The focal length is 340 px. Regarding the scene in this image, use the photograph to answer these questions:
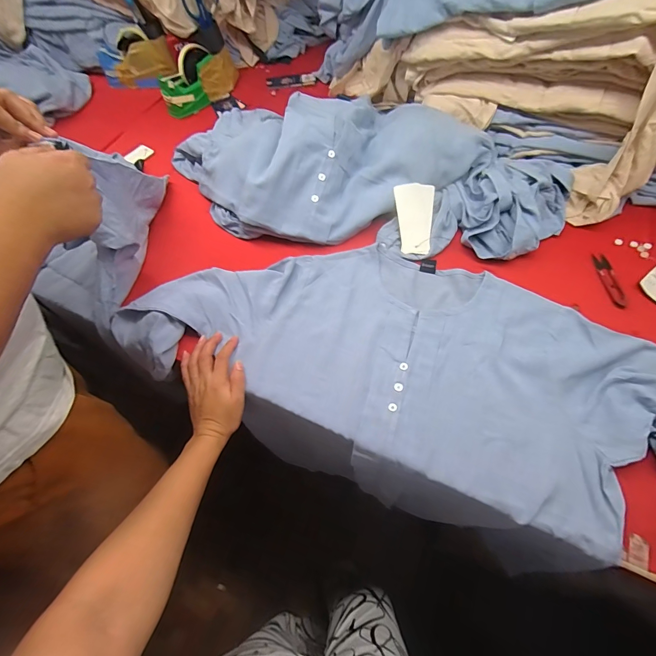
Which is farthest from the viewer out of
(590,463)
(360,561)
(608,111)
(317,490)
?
(317,490)

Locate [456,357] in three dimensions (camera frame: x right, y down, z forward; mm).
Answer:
(181, 41, 486)

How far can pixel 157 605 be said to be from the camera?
313 millimetres

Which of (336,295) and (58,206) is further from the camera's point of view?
(336,295)

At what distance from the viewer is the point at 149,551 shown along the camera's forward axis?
0.33m

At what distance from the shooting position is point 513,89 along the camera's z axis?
59.8 centimetres

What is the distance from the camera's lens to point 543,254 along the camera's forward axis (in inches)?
22.39

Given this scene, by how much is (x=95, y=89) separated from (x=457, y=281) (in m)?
1.02

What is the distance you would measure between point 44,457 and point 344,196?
0.58 m

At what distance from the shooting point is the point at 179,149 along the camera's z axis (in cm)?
70.7

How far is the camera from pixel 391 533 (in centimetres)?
100.7

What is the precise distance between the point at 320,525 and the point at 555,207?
1053mm

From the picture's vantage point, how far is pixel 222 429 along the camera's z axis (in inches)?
18.37

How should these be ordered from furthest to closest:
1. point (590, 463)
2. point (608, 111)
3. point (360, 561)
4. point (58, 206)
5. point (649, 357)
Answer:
1. point (360, 561)
2. point (608, 111)
3. point (649, 357)
4. point (590, 463)
5. point (58, 206)

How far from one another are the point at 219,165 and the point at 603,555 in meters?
0.78

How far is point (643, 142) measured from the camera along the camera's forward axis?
20.56 inches

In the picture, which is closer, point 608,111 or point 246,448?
point 608,111

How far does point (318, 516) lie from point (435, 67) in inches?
47.15

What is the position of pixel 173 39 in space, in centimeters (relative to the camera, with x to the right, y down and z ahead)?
(-35.4, -66.5, 79.1)

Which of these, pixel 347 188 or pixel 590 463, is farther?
pixel 347 188

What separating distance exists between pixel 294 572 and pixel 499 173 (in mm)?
1168

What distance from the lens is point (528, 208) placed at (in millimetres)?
536

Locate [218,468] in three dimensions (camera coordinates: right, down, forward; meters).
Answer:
(-0.350, 0.450, 1.110)
